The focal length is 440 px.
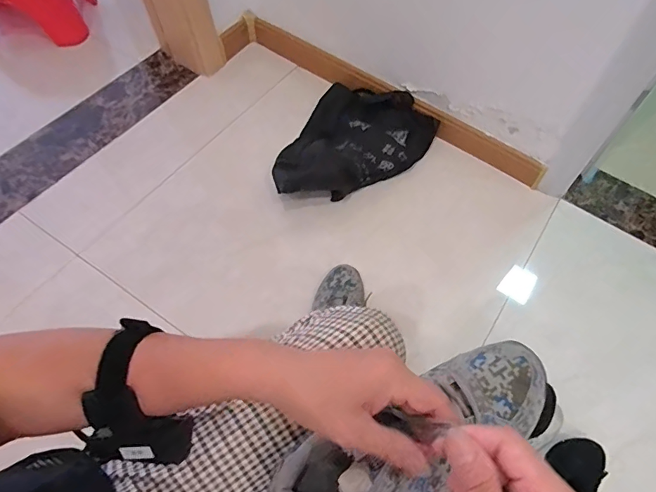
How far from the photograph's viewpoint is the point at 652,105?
109.7 centimetres

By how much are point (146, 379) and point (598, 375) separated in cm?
84.7

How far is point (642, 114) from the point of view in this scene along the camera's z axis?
1090 mm

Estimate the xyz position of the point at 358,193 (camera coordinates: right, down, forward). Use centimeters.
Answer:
(7.6, -12.4, 103.9)

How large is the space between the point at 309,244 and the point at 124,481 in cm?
60.8

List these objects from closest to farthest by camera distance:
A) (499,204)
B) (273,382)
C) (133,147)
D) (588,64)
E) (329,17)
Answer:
(273,382) → (588,64) → (499,204) → (133,147) → (329,17)

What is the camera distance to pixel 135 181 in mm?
1106

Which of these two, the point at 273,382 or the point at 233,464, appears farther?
the point at 233,464

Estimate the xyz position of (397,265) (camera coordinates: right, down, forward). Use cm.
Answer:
(15.2, 4.2, 93.7)

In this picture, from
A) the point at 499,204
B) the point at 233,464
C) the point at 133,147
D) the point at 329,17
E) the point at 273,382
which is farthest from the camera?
the point at 329,17

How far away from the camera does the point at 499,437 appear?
0.242m

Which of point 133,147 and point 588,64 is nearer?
point 588,64

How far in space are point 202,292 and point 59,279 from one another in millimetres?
285

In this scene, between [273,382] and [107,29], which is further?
[107,29]

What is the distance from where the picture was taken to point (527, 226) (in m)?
0.971

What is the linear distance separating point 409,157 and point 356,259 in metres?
0.314

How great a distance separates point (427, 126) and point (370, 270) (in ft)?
1.341

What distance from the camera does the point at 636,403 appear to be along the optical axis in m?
0.797

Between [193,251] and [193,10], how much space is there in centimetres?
68.4

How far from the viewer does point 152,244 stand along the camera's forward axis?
1.002 metres

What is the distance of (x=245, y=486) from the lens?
43.0 centimetres

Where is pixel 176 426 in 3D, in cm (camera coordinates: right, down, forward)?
(-11.6, 14.0, 35.3)

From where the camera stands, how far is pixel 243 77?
49.20 inches
